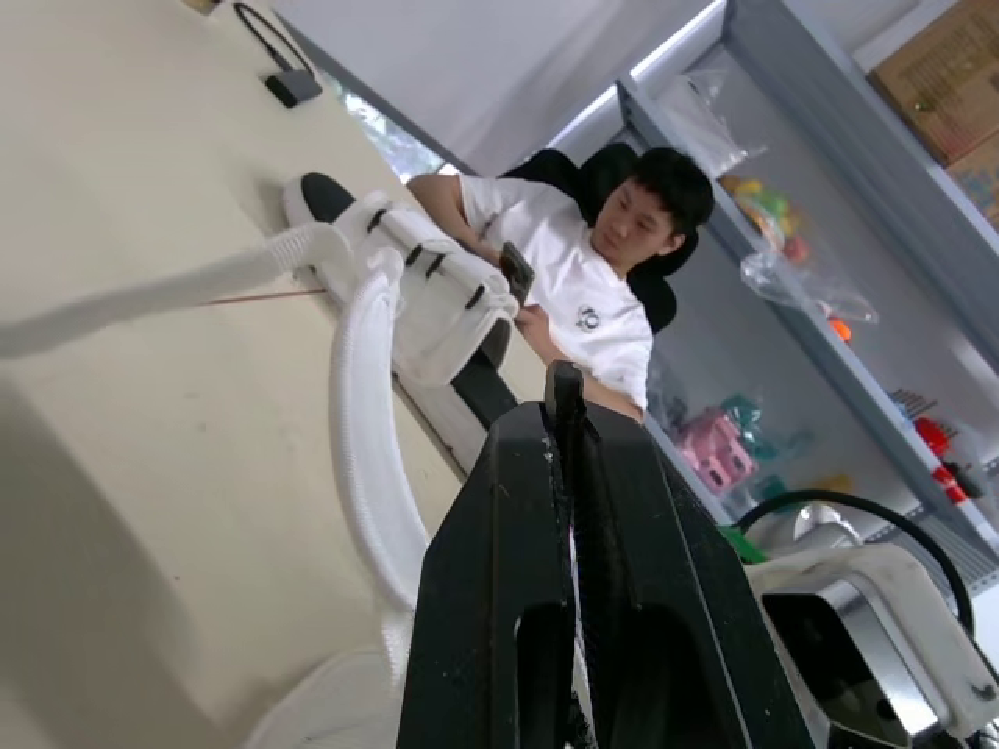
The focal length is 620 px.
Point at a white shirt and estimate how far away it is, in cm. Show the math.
Location: (601, 328)
Edges: (498, 180), (645, 385)
Apparent size = √((645 − 498)² + (385 − 180)²) = 252 px
Real size ≈ 50.4 cm
Depth = focal length × real size / apparent size = 620 × 50.4 / 252 = 124.0 cm
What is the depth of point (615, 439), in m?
0.080
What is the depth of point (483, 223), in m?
1.175
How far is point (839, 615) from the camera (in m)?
0.156
